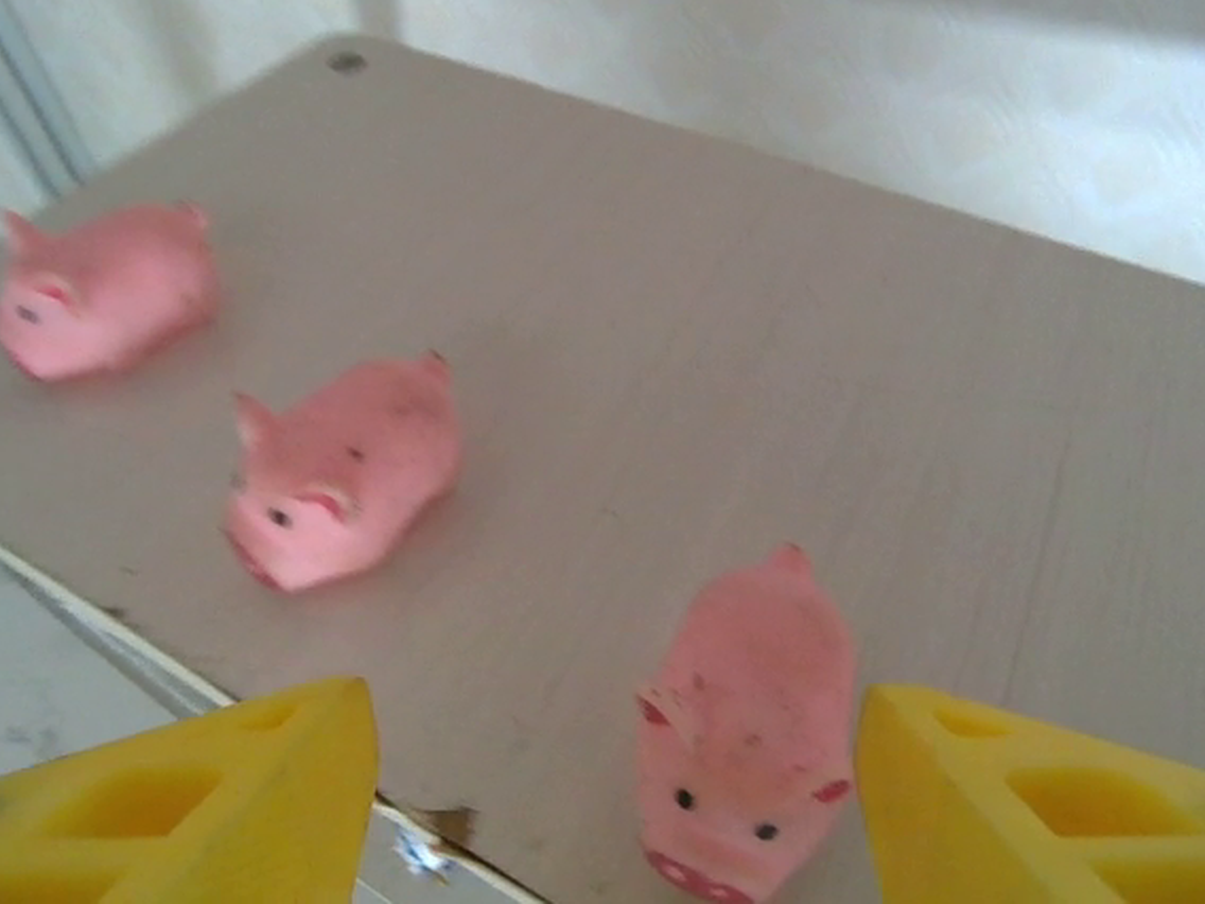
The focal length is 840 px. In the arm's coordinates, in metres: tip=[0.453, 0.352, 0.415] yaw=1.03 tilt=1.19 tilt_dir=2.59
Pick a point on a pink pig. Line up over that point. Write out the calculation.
Pink pig: pixel (749, 724)
Spot straight below the gripper: (612, 846)
Gap right in the picture ≈ 0.019 m
Gap up in the picture ≈ 0.009 m
Picture right, in the arm's axes = (cos(yaw), sin(yaw)) = (cos(1.03), sin(1.03)) = (0.515, 0.857)
Picture up, in the arm's axes = (-sin(yaw), cos(yaw)) = (-0.857, 0.515)
Move = gap right · picture right + gap up · picture up = 0.019 · (0.515, 0.857) + 0.009 · (-0.857, 0.515) = (0.002, 0.021) m
New position = tip + move = (0.453, 0.352) + (0.002, 0.021) = (0.455, 0.373) m
Length of the move = √(0.002² + 0.021²) = 0.021 m
Lined up already (within 0.02 m)? 0.021 ≥ 0.02, so no
